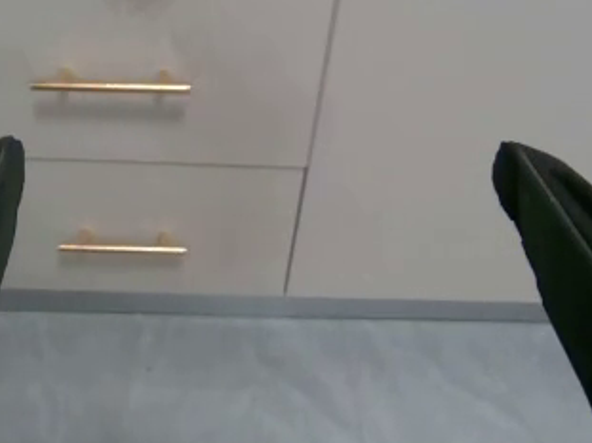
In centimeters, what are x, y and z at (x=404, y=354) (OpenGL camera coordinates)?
(14.1, -17.6, -87.5)

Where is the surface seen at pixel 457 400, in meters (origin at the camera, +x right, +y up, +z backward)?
(0.199, -0.223, -0.837)

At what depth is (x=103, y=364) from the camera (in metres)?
0.781

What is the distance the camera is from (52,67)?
22.77 inches

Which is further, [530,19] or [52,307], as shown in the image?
[52,307]

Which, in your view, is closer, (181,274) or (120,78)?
(120,78)

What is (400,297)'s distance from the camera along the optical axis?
90.6cm

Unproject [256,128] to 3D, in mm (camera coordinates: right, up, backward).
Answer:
(-44, 100, -661)

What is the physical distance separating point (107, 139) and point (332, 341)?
0.414 meters

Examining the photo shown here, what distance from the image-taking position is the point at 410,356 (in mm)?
874

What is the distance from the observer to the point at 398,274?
863mm

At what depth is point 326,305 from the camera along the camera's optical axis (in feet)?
2.982

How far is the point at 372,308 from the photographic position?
0.917 metres

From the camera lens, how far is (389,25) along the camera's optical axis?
59.4 centimetres

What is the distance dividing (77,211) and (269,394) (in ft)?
1.072

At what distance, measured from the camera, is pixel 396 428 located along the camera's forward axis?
0.794 metres

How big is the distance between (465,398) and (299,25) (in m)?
0.525

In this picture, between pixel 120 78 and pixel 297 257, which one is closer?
pixel 120 78

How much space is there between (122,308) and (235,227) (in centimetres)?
21.2

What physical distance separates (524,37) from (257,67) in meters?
0.258

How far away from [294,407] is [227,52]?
1.448 ft
